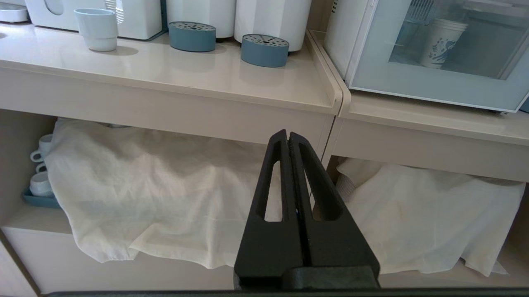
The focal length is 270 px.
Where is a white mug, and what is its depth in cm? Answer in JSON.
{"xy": [37, 156], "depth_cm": 83.2}
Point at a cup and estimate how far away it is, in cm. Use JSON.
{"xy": [96, 20], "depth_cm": 54.3}
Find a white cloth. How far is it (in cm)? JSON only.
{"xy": [155, 187], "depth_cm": 76.0}
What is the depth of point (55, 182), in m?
0.760
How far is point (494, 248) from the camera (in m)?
0.797
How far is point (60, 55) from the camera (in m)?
0.532
